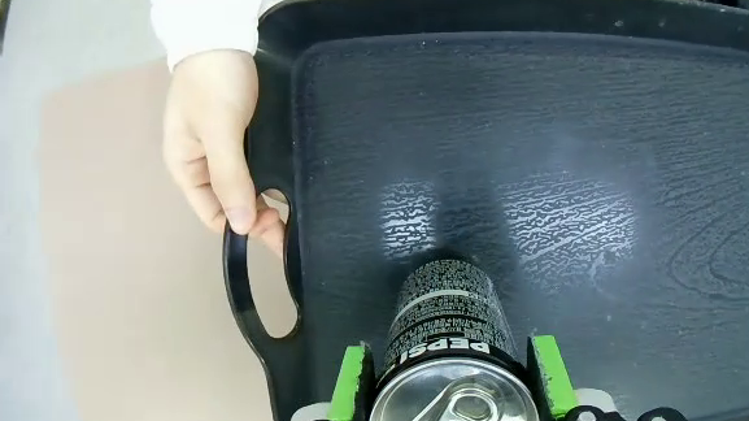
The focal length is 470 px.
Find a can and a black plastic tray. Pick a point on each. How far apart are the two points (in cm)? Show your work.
Can: at (454, 420), depth ≈ 12.2 cm
Black plastic tray: at (618, 151), depth ≈ 25.2 cm
Gap in the image plane ≈ 14.6 cm
Depth gap = 25.2 - 12.2 = 13.0 cm
Total distance = √(gap in the image plane² + depth gap²) = √(14.6² + 13.0²) = 19.5 cm
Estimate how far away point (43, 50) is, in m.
1.221
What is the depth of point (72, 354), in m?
0.486
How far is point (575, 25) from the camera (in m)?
0.237
